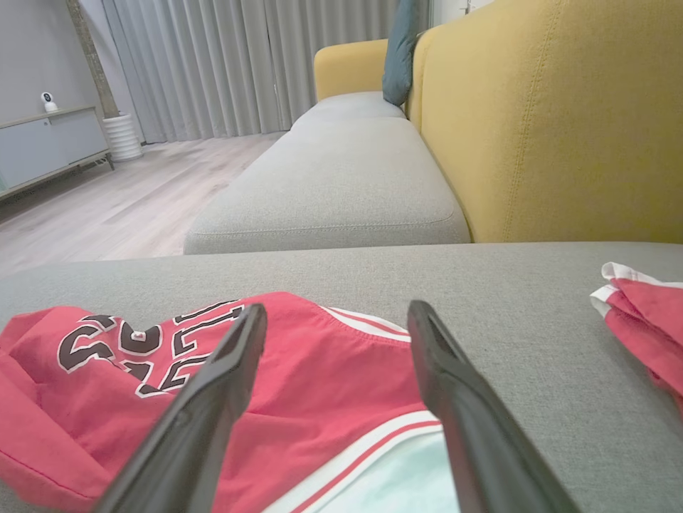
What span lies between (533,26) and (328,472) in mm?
579

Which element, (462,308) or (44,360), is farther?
(462,308)

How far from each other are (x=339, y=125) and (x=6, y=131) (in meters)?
2.128

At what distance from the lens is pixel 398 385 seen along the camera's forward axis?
23.2cm

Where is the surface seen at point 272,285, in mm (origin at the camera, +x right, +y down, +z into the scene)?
(-78, 33, 393)

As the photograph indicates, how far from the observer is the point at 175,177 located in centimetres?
250.8

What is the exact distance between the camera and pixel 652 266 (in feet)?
1.265

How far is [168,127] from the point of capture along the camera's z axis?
388.6 cm

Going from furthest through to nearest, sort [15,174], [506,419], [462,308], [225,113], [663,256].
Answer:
[225,113]
[15,174]
[663,256]
[462,308]
[506,419]

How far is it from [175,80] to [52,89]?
1178 millimetres

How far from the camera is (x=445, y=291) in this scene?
35.3 cm

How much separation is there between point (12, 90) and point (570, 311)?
353.6cm

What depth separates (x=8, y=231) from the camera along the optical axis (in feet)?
6.018

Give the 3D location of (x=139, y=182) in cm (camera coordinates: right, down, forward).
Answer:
(-144.4, -52.5, 249.2)

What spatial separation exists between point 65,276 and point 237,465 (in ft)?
1.485

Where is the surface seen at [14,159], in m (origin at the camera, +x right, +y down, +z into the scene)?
(-2.015, -0.600, 2.088)

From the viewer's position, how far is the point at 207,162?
111.61 inches

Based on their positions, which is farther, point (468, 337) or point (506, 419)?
point (468, 337)

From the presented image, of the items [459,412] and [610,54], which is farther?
[610,54]

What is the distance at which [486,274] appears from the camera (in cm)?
37.9

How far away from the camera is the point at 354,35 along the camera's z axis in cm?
337.9

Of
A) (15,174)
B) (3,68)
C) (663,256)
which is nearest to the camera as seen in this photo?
(663,256)

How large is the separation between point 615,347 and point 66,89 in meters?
3.898
